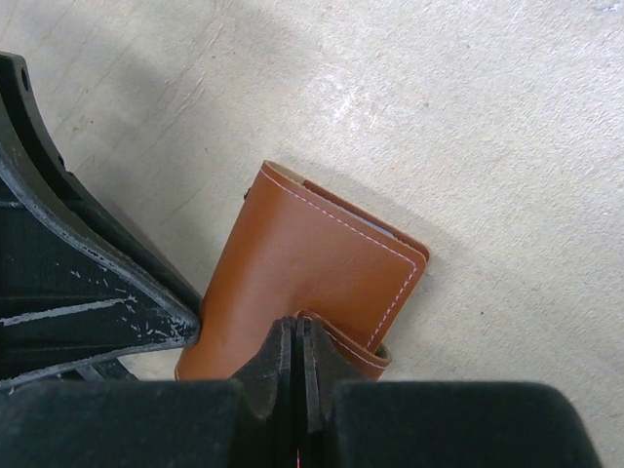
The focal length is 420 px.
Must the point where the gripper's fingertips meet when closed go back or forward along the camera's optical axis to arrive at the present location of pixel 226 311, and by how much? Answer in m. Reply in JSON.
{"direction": "forward", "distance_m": 0.023}

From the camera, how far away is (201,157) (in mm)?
191

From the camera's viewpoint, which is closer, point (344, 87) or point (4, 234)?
point (4, 234)

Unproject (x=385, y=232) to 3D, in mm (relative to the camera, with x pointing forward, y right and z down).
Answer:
(147, 25, 0)

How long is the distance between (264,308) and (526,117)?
0.382 feet

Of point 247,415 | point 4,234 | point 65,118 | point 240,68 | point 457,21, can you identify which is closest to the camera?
point 247,415

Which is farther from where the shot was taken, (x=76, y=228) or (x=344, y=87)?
(x=344, y=87)

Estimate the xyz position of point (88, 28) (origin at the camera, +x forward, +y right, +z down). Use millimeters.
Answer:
(207, -111, -102)

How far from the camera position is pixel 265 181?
0.164 m

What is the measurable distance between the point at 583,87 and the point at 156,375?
8.66 inches

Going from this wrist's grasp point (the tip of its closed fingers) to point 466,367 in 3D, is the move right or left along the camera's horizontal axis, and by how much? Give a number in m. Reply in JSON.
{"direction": "right", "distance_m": 0.063}

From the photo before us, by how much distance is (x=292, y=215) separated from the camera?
0.157 m

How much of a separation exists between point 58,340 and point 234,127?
0.355 feet

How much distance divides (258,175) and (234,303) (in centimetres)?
5.2

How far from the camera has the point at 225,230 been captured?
190mm

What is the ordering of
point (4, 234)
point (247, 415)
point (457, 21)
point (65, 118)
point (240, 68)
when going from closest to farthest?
point (247, 415)
point (4, 234)
point (457, 21)
point (240, 68)
point (65, 118)

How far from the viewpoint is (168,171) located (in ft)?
0.650

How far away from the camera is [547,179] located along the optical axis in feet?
0.477

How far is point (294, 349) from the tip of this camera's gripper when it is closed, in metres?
0.035

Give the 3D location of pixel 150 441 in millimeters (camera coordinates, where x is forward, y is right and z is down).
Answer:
(31, -12, 15)

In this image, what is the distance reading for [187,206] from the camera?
0.644 ft

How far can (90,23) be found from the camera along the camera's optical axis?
0.206 metres

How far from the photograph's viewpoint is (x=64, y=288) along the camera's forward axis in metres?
0.143

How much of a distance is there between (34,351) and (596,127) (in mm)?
205

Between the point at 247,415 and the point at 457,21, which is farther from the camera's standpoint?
the point at 457,21

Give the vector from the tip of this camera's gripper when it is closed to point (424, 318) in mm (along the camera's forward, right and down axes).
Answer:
(16, 48, 4)

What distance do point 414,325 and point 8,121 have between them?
152 millimetres
